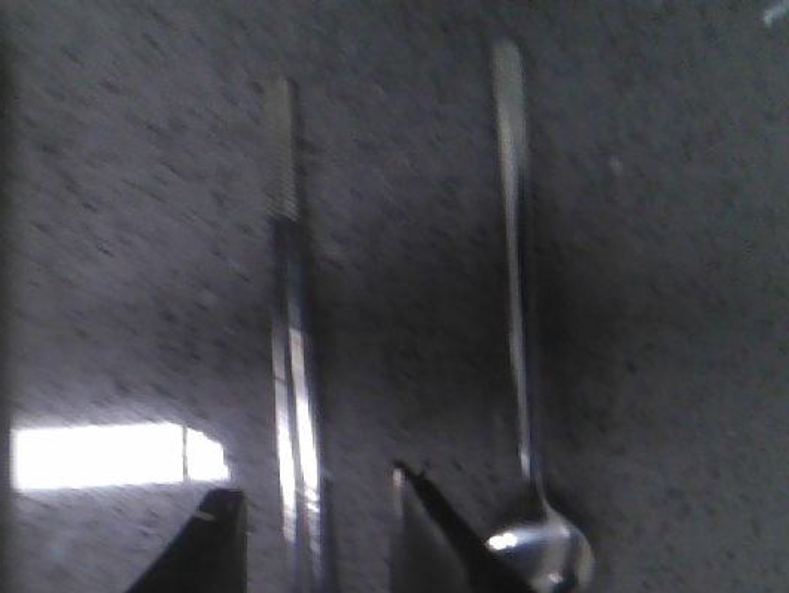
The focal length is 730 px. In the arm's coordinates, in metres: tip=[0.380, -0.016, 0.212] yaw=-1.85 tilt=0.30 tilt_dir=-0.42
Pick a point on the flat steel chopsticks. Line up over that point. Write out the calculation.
Flat steel chopsticks: pixel (295, 449)
Spot straight below the gripper: (309, 429)
Offset right in the image ≈ -0.004 m
Offset up in the image ≈ -0.006 m
Image right, in the arm's axes = (cos(yaw), sin(yaw)) = (cos(-1.85), sin(-1.85)) = (-0.276, -0.961)
Image up, in the arm's axes = (-sin(yaw), cos(yaw)) = (0.961, -0.276)
Move = offset right * image right + offset up * image up = -0.004 * (-0.276, -0.961) + (-0.006) * (0.961, -0.276) = (-0.005, 0.005) m
New position = tip + move = (0.380, -0.016) + (-0.005, 0.005) = (0.375, -0.011) m
Distance to move = sqrt((-0.005)^2 + 0.005^2) = 0.007 m
Lined up before the move (within 0.02 m)? 0.007 < 0.02, so yes
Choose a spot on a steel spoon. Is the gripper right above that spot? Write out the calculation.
Steel spoon: pixel (524, 343)
Spot straight below the gripper: (309, 429)
Offset right in the image ≈ 0.064 m
Offset up in the image ≈ 0.023 m
Image right, in the arm's axes = (cos(yaw), sin(yaw)) = (cos(-1.85), sin(-1.85)) = (-0.276, -0.961)
Image up, in the arm's axes = (-sin(yaw), cos(yaw)) = (0.961, -0.276)
Move = offset right * image right + offset up * image up = 0.064 * (-0.276, -0.961) + 0.023 * (0.961, -0.276) = (0.004, -0.068) m
New position = tip + move = (0.380, -0.016) + (0.004, -0.068) = (0.384, -0.084) m
Distance to move = sqrt(0.004^2 + (-0.068)^2) = 0.068 m
Lined up (within 0.02 m)? 0.068 >= 0.02, so no
